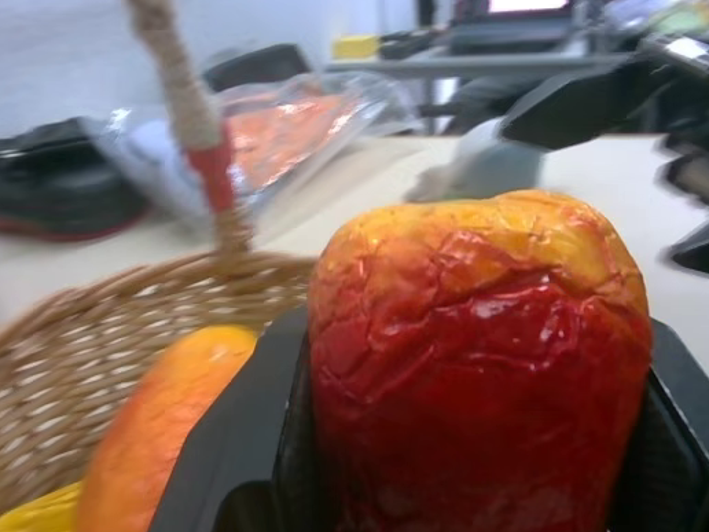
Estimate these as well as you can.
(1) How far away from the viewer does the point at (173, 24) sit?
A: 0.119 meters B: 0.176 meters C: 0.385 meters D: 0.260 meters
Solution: B
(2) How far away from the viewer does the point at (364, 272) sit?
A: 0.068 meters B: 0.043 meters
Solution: A
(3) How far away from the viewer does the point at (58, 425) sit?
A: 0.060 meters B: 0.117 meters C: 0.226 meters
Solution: C
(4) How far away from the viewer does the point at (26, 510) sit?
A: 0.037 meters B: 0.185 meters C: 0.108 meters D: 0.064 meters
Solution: B
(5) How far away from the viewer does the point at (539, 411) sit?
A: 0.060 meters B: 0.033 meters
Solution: A
